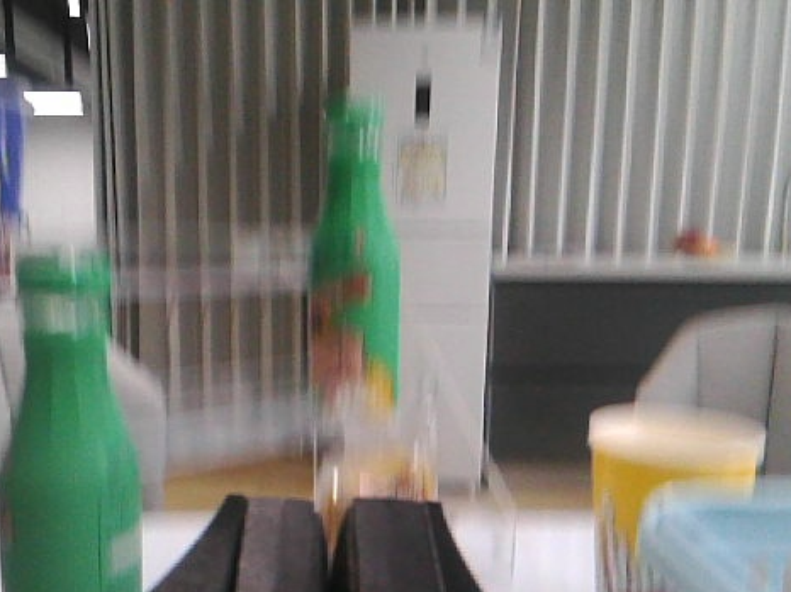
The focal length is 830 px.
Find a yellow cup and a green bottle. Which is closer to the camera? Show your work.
Yellow cup: at (647, 448), depth ≈ 57.9 cm
Green bottle: at (70, 475), depth ≈ 37.8 cm
Comparison: 37.8 < 57.9
Closer to the camera: green bottle
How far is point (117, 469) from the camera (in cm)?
38.9
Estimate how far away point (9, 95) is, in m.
0.480
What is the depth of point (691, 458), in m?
0.563
